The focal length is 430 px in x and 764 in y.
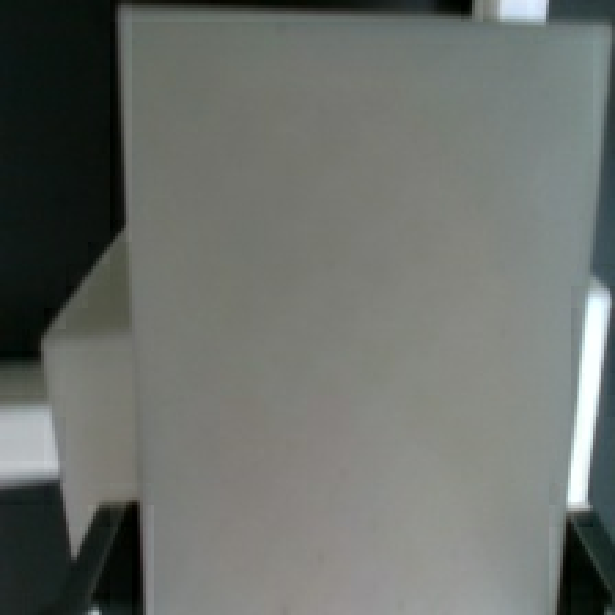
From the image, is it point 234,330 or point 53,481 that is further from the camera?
point 53,481

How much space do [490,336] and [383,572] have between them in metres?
0.03

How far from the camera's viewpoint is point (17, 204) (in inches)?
8.47

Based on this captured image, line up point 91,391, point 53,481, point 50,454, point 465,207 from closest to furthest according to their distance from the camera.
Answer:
point 465,207 < point 91,391 < point 50,454 < point 53,481

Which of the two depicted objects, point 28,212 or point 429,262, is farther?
point 28,212

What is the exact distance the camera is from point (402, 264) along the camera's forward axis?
0.233ft

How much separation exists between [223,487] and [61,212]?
0.18 metres

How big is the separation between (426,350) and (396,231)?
0.01 meters

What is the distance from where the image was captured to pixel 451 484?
3.02 inches

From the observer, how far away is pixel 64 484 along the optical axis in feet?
0.52

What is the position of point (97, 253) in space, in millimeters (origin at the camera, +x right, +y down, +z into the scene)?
(-109, -14, 221)

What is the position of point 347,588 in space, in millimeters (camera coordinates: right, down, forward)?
(6, 29, 79)

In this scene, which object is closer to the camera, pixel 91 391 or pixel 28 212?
pixel 91 391

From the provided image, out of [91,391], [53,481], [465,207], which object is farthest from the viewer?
[53,481]

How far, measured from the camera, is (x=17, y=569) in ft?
0.82

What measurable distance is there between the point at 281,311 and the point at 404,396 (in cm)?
2.3

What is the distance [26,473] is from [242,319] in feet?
0.62

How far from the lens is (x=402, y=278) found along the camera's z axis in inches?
2.81

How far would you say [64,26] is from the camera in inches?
7.91

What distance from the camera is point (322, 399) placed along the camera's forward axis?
74mm

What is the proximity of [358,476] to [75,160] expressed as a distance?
0.19 meters

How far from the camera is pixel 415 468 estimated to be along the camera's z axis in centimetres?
7.6

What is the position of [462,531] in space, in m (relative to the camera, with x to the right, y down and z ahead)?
(0.027, 0.023, 0.078)
